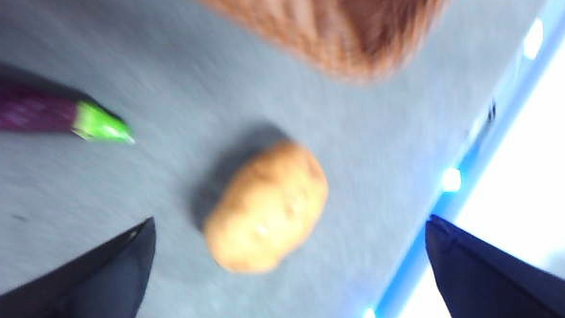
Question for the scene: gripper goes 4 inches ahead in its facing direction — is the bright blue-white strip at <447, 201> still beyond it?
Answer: yes
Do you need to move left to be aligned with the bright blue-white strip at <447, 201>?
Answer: no
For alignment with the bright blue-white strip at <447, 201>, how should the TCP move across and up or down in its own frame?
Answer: right 5.1 inches, then down 3.9 inches
